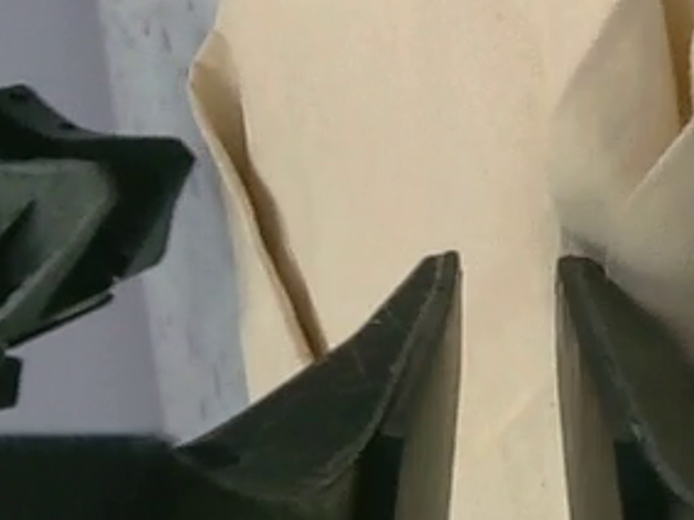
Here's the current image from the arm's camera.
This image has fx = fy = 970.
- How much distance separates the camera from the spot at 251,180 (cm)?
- 35 centimeters
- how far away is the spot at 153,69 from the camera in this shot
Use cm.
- 56 centimeters
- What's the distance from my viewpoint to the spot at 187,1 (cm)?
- 43 centimeters
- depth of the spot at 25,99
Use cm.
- 44 centimeters
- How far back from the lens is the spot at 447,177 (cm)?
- 19 centimeters
